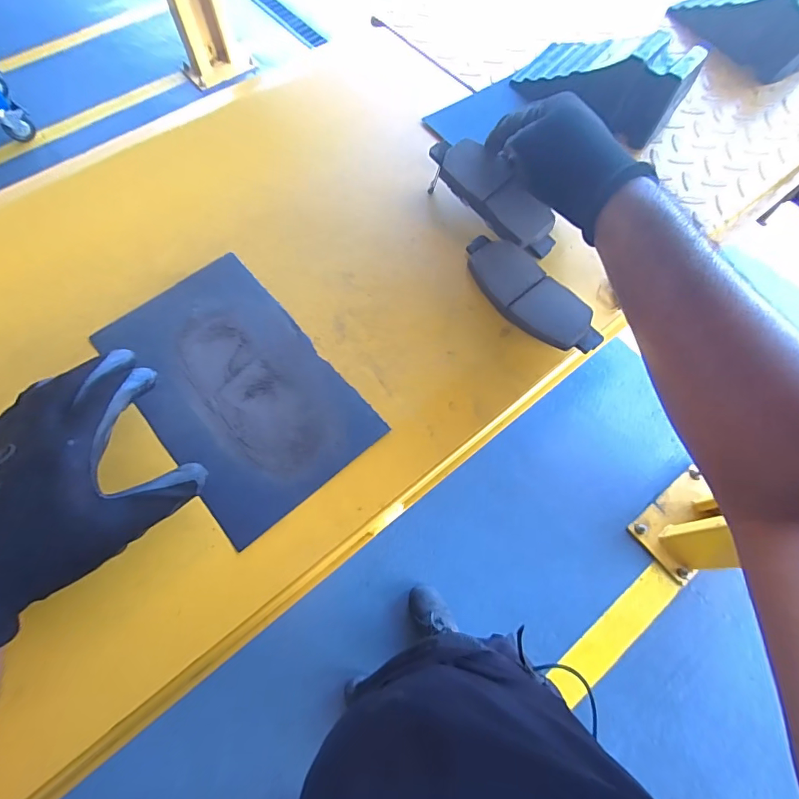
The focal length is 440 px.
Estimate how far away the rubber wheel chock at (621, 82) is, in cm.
48.3
